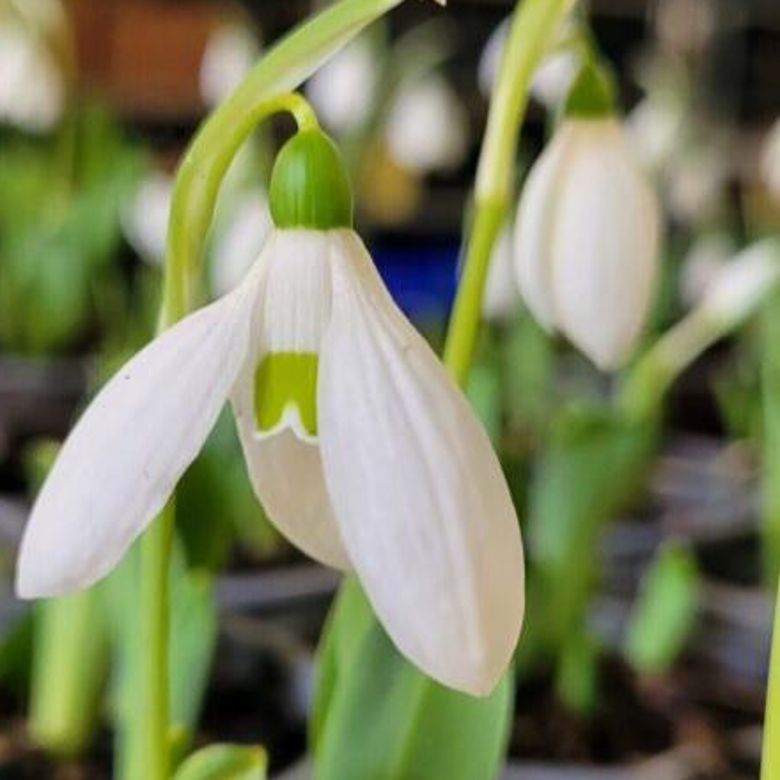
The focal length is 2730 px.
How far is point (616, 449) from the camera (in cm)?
29.4
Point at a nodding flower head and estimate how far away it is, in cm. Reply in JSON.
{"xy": [305, 440], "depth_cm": 16.9}
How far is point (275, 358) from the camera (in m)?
0.164
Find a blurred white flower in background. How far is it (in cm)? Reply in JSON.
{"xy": [589, 240], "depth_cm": 20.3}
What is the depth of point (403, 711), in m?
0.197
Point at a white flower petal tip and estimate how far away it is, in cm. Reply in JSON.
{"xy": [415, 488], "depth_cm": 15.2}
